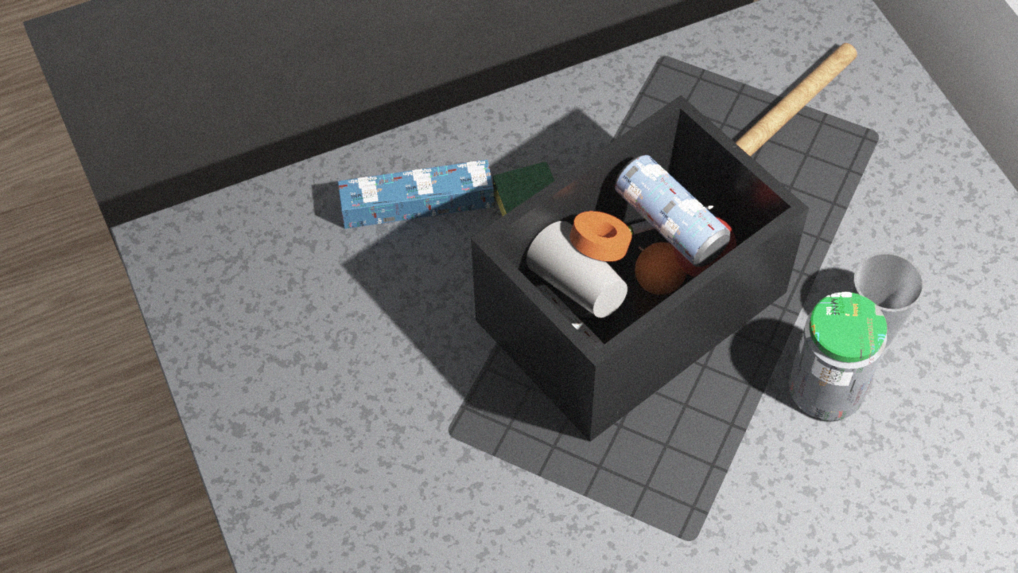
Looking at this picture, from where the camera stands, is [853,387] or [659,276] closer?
[853,387]

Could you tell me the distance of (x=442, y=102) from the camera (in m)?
2.26

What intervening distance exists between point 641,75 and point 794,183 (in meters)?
0.24

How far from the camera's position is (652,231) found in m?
1.82

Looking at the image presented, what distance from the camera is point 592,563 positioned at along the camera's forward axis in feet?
5.25

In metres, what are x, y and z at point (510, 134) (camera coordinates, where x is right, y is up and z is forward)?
(0.002, 0.187, 1.900)

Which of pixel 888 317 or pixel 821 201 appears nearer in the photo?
pixel 888 317

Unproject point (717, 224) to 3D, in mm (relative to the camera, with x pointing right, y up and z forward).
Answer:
(222, 66, 1632)

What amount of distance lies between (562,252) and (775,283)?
0.25m

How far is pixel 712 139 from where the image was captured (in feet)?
5.52

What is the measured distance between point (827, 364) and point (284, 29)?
0.85 meters

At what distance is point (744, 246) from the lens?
1605 mm

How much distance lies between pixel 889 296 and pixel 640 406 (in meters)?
0.31

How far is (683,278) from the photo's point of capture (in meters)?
1.74

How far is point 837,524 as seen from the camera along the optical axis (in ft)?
5.32

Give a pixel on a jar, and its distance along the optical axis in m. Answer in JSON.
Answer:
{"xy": [837, 356], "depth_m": 1.570}

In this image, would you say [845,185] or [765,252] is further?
[845,185]

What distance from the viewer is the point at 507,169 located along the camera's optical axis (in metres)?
1.87
